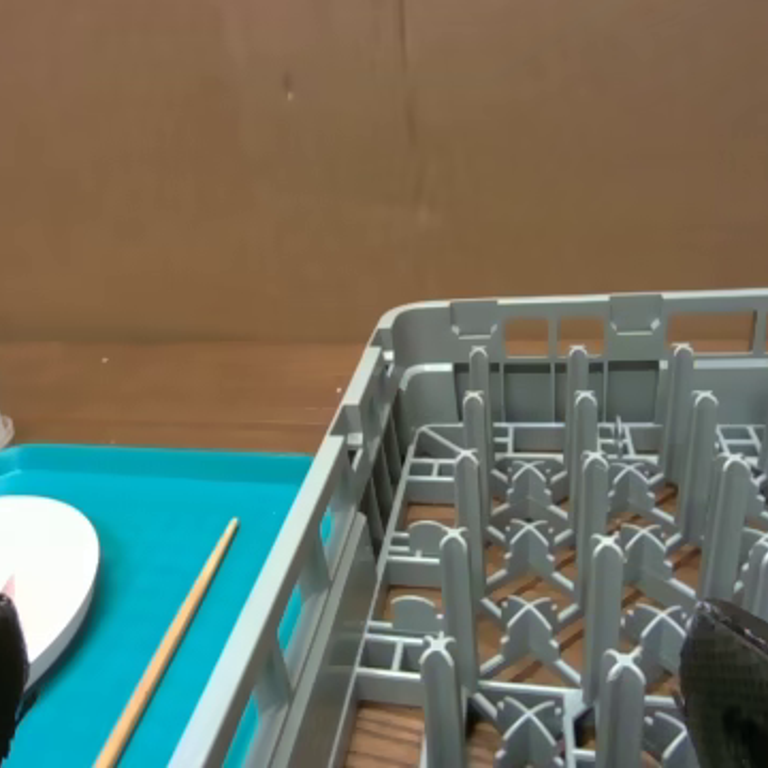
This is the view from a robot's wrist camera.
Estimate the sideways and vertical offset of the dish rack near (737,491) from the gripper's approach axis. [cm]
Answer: right: 14.8, down: 7.8
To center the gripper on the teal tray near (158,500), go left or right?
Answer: left
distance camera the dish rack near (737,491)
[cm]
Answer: 26.6
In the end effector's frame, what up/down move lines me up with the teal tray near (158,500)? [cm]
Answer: down: 18.6
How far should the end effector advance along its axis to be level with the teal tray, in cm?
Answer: 30.6
